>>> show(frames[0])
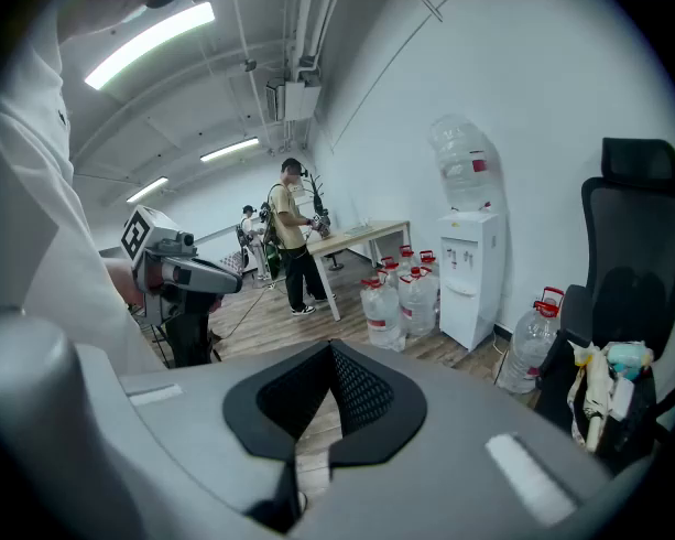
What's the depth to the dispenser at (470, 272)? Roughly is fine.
31 inches
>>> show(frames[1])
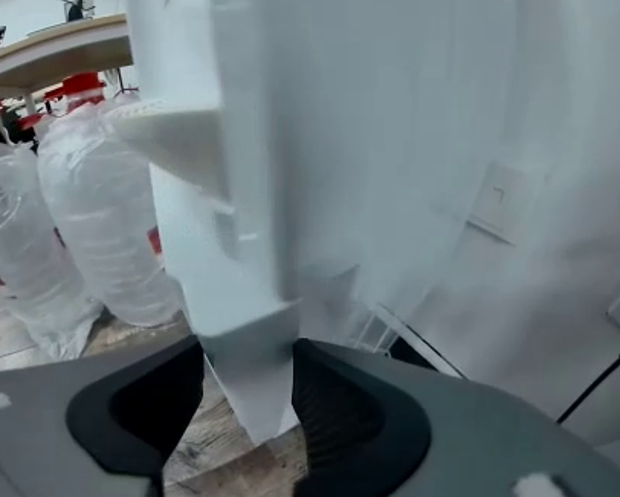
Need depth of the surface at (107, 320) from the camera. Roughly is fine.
16 inches
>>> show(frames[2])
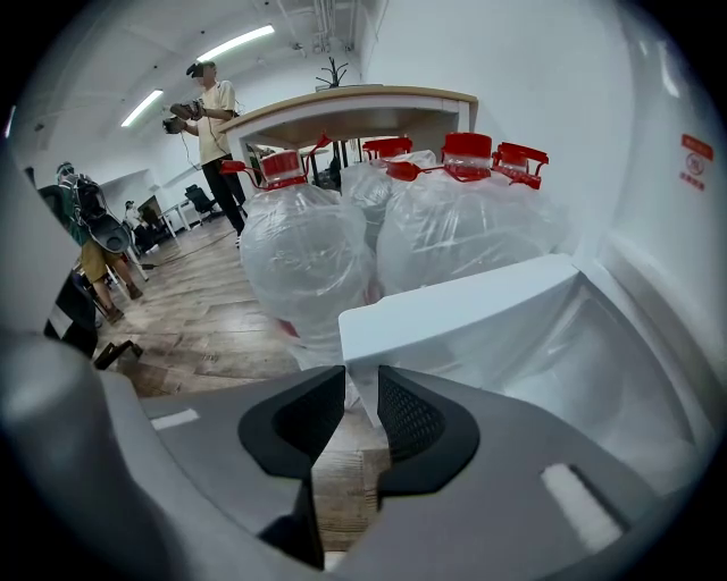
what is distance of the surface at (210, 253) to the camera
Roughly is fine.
55 inches
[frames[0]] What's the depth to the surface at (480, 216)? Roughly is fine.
26 inches
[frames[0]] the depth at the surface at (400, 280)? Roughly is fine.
46 inches
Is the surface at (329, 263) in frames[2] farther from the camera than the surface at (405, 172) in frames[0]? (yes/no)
no
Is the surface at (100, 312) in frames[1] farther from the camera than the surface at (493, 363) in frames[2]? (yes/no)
yes
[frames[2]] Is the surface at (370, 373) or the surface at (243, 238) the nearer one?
the surface at (370, 373)
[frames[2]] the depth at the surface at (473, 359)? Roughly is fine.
5 inches
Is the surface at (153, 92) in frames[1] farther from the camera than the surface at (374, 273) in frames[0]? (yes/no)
no
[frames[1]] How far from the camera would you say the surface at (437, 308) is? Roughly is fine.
14 inches
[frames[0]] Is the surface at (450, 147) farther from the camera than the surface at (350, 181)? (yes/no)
no
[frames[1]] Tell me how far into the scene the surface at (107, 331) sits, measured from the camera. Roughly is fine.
15 inches
